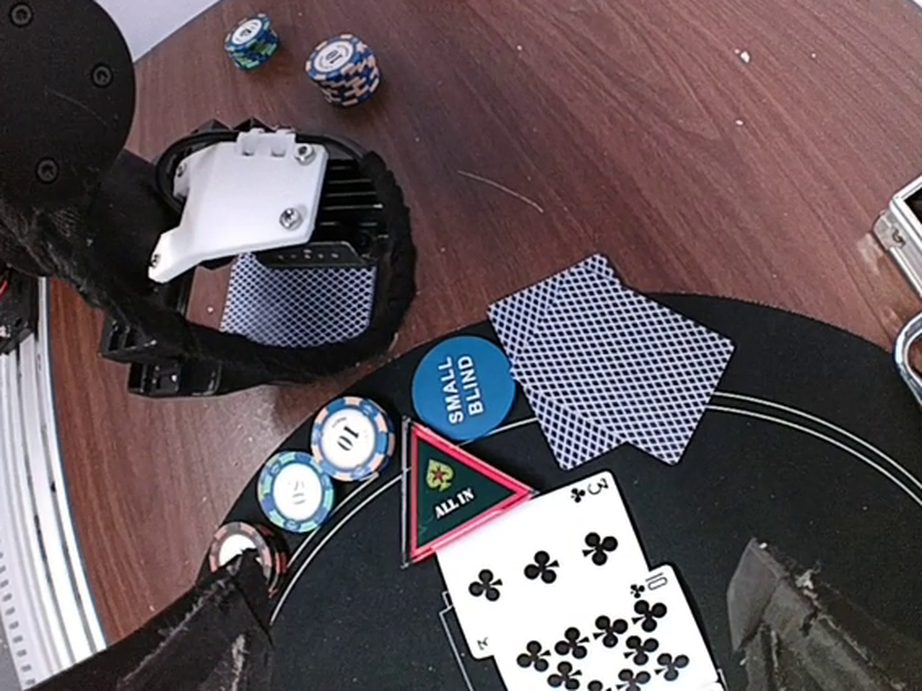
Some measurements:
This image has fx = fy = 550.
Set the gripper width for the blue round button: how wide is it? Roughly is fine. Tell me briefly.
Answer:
My estimate is 47 mm.
